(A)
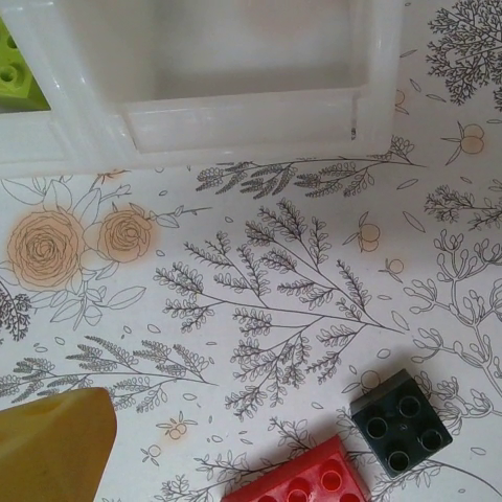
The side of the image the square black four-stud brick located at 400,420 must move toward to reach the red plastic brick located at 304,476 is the left.
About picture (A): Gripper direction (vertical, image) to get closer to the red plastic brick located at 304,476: down.
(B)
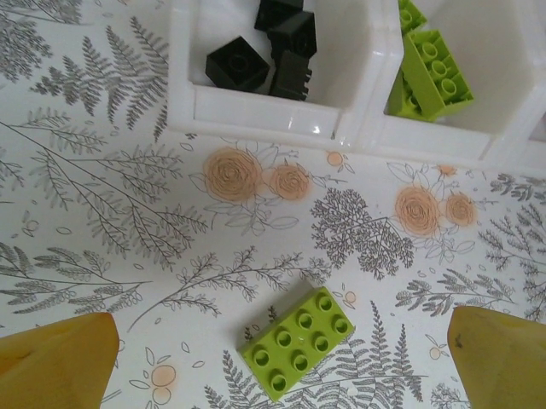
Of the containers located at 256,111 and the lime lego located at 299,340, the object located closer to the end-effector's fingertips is the lime lego.
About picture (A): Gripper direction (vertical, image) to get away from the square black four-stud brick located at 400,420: up.
